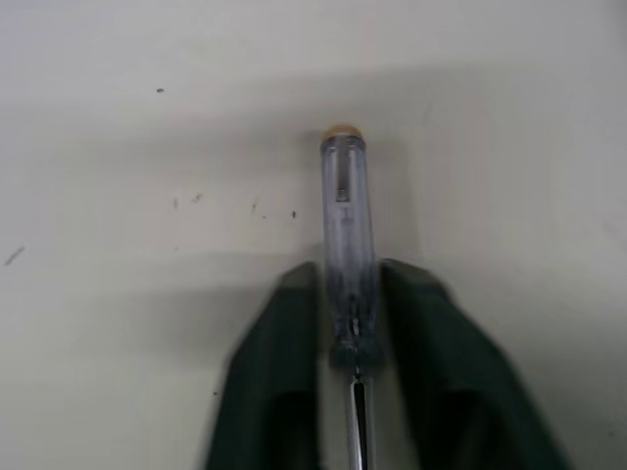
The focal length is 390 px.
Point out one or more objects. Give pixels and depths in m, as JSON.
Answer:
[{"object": "screwdriver", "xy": [345, 225], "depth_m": 0.099}]

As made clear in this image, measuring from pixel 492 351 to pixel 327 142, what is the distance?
6.9 centimetres

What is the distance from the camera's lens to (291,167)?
0.12 m

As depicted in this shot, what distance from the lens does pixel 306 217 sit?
0.362 feet

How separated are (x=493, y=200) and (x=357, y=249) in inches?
1.70

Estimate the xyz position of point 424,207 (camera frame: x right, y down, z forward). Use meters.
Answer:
(0.031, -0.008, 0.108)

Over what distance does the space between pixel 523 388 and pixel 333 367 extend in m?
0.04

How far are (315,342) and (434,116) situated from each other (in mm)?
82

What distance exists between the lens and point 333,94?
123mm

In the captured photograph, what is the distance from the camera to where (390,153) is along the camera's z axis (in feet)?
0.37

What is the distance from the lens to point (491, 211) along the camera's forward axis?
4.19 inches

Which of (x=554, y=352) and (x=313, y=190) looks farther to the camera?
(x=313, y=190)

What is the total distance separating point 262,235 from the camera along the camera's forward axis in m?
0.11

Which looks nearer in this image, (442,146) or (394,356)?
(394,356)

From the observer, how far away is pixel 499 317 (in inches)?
3.79

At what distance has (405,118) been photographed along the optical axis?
118 millimetres

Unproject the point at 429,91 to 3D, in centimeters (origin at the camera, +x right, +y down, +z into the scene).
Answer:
(3.6, -4.6, 12.2)

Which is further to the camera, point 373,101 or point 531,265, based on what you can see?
point 373,101
